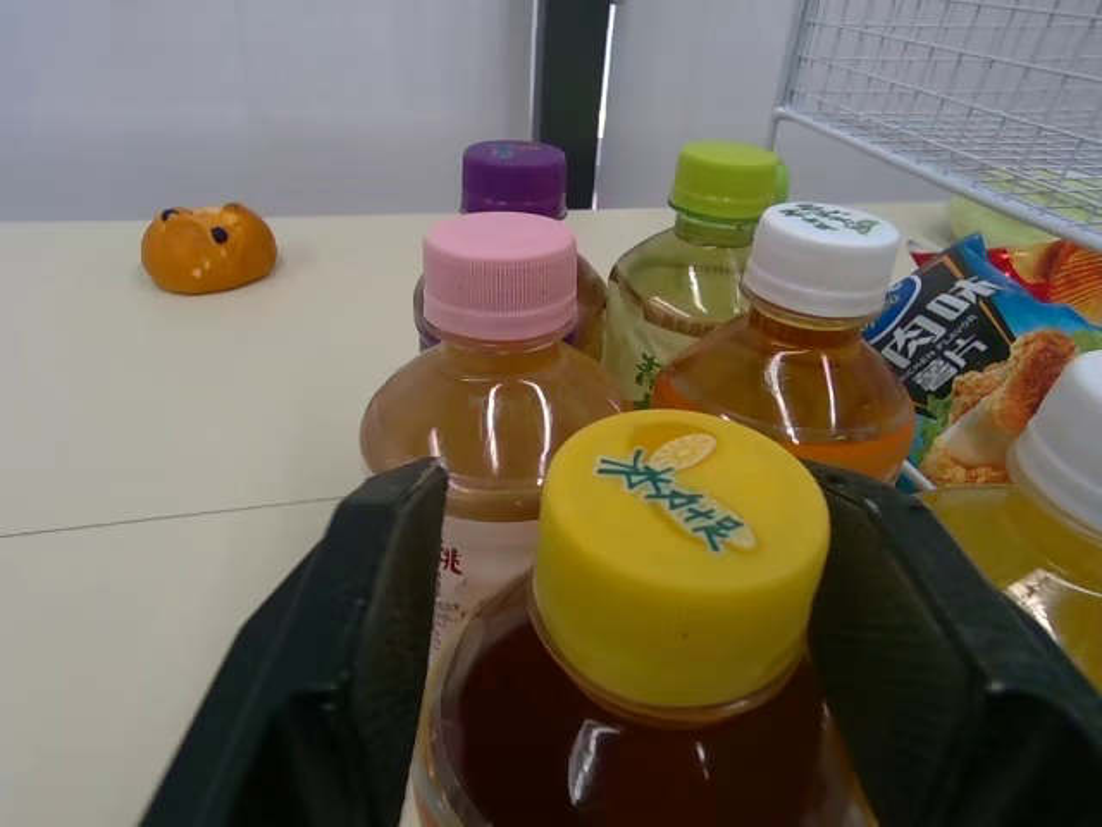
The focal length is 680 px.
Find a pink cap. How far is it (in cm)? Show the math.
Position in the image: (500, 267)
Edge pixels: (424, 276), (575, 276)
Size in the image = 575 - 424 = 151 px
Real size ≈ 2.9 cm
Distance = focal length × real size / size in the image = 680 × 2.9 / 151 = 13.1 cm
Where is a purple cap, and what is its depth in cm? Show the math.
Position in the image: (510, 176)
Edge pixels: (462, 175), (565, 181)
Size in the image = √((565 - 462)² + (181 - 175)²) = 103 px
Real size ≈ 2.8 cm
Distance = focal length × real size / size in the image = 680 × 2.8 / 103 = 18.5 cm
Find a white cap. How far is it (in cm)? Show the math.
Position in the image: (820, 262)
Edge pixels: (753, 243), (891, 276)
Size in the image = √((891 - 753)² + (276 - 243)²) = 142 px
Real size ≈ 2.8 cm
Distance = focal length × real size / size in the image = 680 × 2.8 / 142 = 13.4 cm
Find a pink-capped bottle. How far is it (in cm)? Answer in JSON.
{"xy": [491, 400], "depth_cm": 13.6}
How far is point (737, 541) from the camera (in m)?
0.072
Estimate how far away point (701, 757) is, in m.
0.078
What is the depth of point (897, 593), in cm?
6.9
